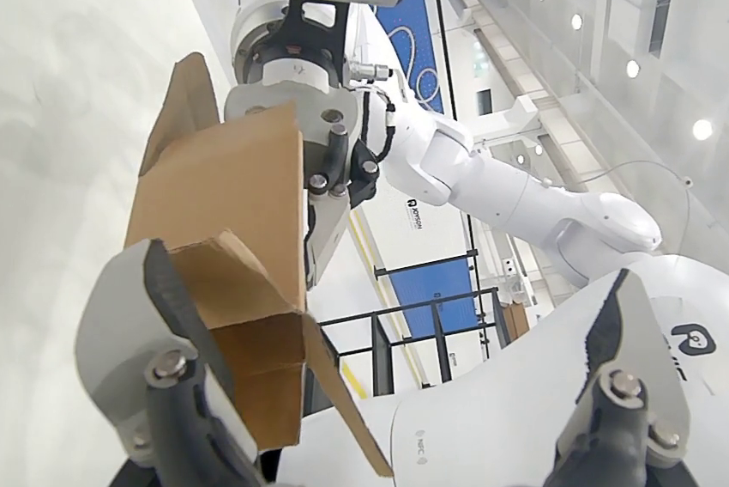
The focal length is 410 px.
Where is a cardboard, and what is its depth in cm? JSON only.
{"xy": [218, 189], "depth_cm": 16.5}
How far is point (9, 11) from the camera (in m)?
0.262
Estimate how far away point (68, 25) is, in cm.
31.8
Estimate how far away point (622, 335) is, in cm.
9.5
